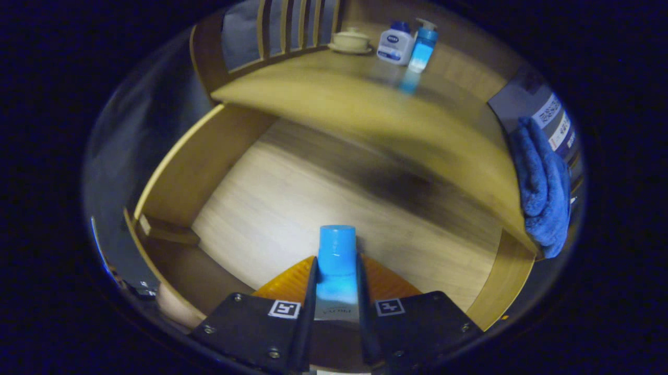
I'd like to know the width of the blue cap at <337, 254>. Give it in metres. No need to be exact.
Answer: Approximately 0.03 meters
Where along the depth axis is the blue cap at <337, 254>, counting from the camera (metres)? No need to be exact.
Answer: Approximately 0.14 meters
